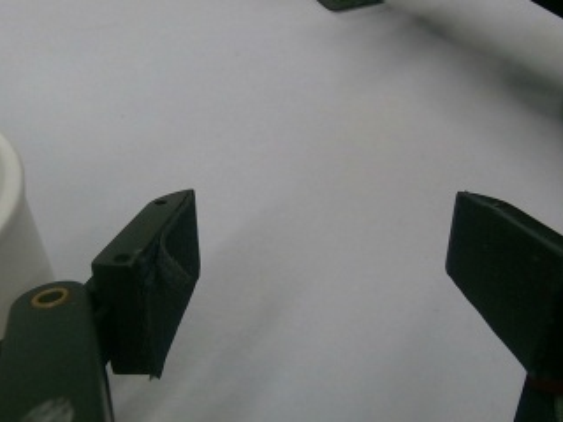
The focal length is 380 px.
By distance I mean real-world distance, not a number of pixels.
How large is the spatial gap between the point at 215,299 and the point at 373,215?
0.338 feet

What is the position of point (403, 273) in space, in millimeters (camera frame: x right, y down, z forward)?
(65, 33, 202)

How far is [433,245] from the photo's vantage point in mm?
218

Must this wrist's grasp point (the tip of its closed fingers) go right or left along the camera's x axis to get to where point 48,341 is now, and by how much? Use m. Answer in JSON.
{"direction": "left", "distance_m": 0.046}

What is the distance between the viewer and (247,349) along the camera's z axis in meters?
0.160

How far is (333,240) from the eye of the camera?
0.202 m

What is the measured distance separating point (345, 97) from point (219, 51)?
9.4 centimetres

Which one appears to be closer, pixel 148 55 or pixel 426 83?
pixel 148 55

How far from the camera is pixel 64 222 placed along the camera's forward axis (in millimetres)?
170

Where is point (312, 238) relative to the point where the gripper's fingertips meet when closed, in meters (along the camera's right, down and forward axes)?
(0.005, 0.012, 0.088)

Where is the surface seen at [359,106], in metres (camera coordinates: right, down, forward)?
(0.056, -0.074, 0.271)

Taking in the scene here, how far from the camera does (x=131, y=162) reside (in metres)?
0.197

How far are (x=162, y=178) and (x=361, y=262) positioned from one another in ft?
0.366

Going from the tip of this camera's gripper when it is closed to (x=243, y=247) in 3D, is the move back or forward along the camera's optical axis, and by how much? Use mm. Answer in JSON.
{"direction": "forward", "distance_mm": 75}

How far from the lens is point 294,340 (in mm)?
167

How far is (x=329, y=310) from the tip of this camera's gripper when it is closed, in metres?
0.082

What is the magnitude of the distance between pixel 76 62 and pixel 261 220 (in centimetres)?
14.8

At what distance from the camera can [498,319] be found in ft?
0.293

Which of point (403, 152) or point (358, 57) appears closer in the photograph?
point (403, 152)

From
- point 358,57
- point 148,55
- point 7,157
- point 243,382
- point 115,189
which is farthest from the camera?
point 358,57

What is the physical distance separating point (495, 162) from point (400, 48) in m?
0.130

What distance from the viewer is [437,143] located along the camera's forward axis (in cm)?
27.0

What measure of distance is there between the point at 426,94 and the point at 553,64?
0.627ft

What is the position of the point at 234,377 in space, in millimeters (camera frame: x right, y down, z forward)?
(-19, 67, 153)

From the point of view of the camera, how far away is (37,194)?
0.572ft

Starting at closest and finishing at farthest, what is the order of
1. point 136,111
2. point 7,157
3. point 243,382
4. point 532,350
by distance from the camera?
point 532,350
point 7,157
point 243,382
point 136,111

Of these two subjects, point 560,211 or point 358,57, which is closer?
point 560,211
